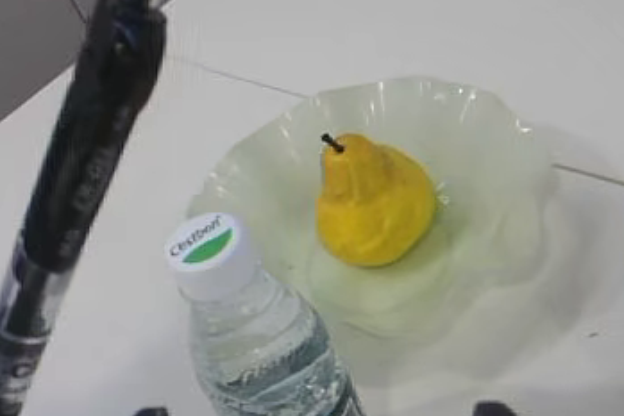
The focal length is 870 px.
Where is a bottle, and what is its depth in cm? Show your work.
Position in the image: (269, 368)
Edge pixels: (216, 408), (329, 339)
Apparent span = √((329 - 216)² + (408 - 339)²) = 132 px
Real span ≈ 5.4 cm
Depth = focal length × real span / apparent span = 870 × 5.4 / 132 = 35.6 cm
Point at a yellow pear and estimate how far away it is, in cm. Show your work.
Position in the image: (376, 208)
Edge pixels: (370, 267), (381, 146)
Apparent span = √((381 - 370)² + (267 - 146)²) = 121 px
Real span ≈ 7.1 cm
Depth = focal length × real span / apparent span = 870 × 7.1 / 121 = 51.0 cm
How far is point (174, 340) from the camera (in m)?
0.551
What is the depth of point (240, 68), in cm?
75.9
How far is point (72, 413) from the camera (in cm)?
53.5
